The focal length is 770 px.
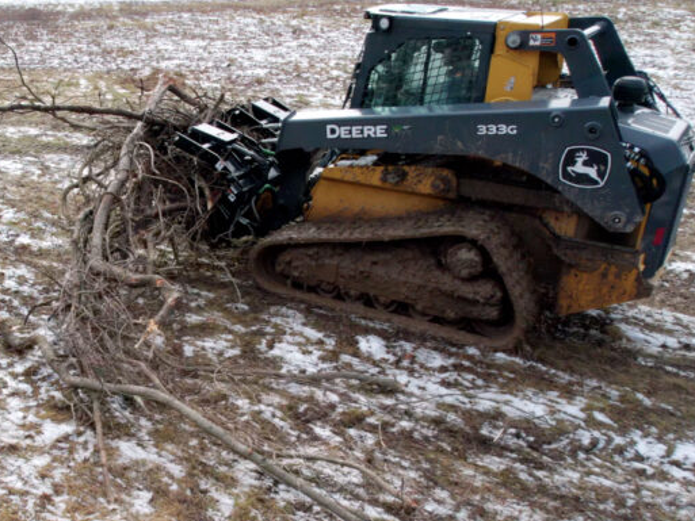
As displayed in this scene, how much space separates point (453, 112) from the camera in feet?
16.8

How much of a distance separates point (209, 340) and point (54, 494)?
178 cm

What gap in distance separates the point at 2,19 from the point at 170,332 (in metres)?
15.6

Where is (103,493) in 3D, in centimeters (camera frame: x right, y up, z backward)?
(-116, -111, -368)

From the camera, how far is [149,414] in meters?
4.34

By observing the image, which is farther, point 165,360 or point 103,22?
point 103,22

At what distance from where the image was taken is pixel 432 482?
13.2ft

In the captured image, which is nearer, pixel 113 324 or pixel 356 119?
pixel 113 324

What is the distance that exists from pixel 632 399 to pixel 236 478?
2.58m

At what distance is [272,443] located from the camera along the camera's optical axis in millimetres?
4192

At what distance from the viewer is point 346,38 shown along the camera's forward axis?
15738mm

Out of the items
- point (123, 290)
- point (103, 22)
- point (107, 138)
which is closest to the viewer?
point (123, 290)

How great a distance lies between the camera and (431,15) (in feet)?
18.2

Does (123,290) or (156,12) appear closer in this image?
(123,290)

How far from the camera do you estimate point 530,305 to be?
521 centimetres

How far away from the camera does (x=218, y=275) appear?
6335 mm

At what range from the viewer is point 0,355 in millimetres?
4721

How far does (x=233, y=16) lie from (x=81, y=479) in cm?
1628

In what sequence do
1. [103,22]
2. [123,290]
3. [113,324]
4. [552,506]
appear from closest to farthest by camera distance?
[552,506] → [113,324] → [123,290] → [103,22]

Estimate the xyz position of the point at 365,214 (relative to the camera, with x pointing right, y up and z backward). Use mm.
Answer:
(132, 346, -5758)

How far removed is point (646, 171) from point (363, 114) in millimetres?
1956

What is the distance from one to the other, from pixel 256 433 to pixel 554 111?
2.68 m

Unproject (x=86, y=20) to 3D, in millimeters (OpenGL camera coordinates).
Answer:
(-6113, 5606, -17880)
